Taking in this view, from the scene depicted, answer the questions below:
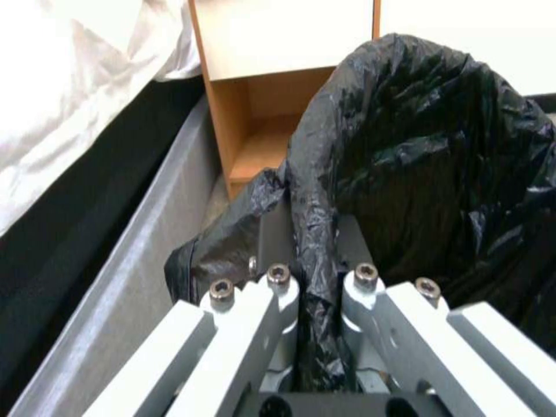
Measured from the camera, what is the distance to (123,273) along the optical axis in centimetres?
45.5

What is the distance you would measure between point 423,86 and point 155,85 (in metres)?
0.578

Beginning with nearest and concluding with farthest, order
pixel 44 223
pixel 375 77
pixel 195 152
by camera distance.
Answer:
pixel 375 77 → pixel 44 223 → pixel 195 152

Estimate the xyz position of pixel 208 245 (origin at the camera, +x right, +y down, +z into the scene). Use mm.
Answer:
(-37, 15, 153)

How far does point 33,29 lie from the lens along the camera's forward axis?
0.322 metres

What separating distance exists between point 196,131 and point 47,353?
1.554 feet

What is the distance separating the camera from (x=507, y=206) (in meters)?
0.179

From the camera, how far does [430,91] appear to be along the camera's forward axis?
15.9 cm

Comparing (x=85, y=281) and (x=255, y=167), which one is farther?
(x=255, y=167)

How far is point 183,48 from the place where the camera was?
0.645 meters

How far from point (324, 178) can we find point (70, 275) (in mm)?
430

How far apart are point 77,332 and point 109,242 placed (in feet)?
0.389

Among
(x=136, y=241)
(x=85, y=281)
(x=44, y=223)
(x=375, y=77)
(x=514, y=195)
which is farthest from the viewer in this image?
(x=136, y=241)

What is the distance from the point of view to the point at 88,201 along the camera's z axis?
16.76 inches

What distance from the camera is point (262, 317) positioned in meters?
0.080

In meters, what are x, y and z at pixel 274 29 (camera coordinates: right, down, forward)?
(-0.004, -0.279, 0.583)

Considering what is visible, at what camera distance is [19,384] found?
0.336m

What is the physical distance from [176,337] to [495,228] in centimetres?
20.7

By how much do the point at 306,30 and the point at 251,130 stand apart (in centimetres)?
42.0

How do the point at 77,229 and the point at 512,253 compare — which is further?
the point at 77,229

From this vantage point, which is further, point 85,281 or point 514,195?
point 85,281

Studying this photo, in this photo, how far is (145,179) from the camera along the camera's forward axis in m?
0.568

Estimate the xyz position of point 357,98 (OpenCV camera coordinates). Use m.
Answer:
(0.039, -0.041, 0.138)
